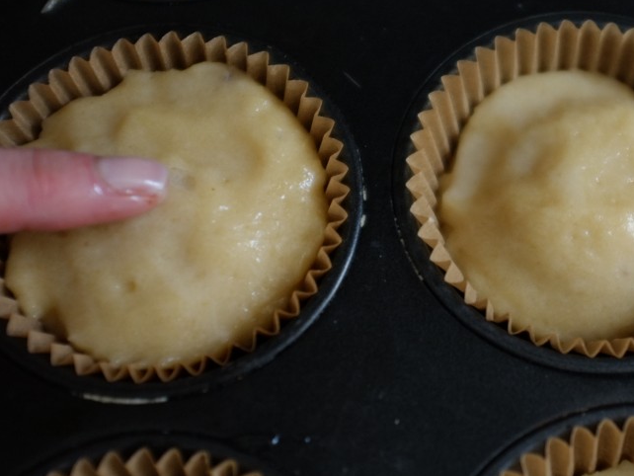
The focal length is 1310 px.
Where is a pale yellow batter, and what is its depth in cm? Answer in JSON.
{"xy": [191, 232], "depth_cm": 22.4}
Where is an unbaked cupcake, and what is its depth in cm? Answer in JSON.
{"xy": [584, 279], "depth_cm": 23.2}
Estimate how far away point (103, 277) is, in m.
0.22
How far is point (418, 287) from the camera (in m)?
0.22
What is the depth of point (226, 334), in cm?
22.4
